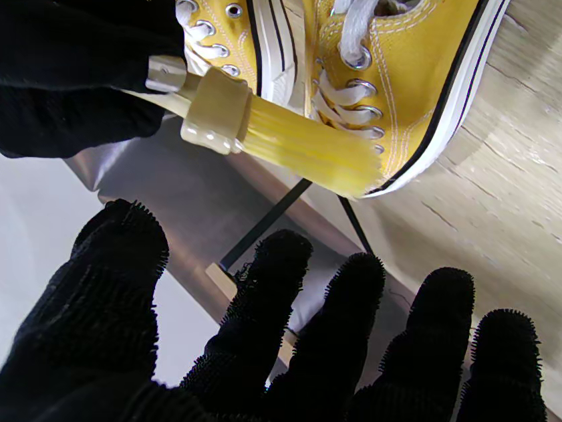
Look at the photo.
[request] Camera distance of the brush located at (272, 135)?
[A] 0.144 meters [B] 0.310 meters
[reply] A
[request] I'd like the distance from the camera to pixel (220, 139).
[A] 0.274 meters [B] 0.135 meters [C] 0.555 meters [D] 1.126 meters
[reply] B
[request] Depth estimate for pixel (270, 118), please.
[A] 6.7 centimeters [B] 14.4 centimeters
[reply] B
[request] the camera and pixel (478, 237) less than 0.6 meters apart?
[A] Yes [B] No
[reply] A
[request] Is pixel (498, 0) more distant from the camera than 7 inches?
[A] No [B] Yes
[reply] A
